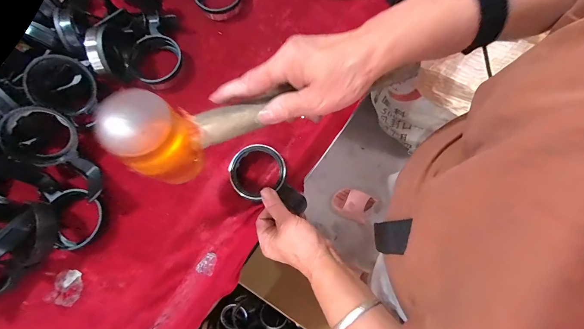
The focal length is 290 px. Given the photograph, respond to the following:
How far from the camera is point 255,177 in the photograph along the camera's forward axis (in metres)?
0.383

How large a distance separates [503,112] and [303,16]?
367 mm

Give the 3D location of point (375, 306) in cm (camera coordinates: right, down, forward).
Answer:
(8.1, 13.8, 28.3)

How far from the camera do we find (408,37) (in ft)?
0.698

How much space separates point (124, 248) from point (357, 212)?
30.68 inches

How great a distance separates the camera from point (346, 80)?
219mm

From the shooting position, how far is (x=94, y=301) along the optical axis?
13.90 inches

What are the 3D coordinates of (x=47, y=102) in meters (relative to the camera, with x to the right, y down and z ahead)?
(-0.322, -0.082, 0.384)

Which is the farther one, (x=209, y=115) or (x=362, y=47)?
(x=209, y=115)

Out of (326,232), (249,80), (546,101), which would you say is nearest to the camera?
(546,101)

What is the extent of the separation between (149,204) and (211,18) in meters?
0.289

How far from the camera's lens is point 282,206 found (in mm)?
350

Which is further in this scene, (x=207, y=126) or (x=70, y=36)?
(x=70, y=36)

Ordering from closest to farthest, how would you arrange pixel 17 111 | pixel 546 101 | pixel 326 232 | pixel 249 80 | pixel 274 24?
pixel 546 101 → pixel 249 80 → pixel 17 111 → pixel 274 24 → pixel 326 232

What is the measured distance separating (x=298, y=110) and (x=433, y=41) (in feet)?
0.364

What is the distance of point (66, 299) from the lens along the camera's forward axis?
0.347 metres

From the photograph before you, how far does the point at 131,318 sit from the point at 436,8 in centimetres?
44.3

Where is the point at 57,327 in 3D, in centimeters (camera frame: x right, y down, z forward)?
(-28.0, 19.4, 34.6)

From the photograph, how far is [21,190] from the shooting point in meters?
0.373

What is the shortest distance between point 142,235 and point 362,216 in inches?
30.63

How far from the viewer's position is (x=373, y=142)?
1.176 m

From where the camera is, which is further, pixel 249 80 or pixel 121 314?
pixel 121 314

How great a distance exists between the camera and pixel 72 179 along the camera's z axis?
14.97 inches
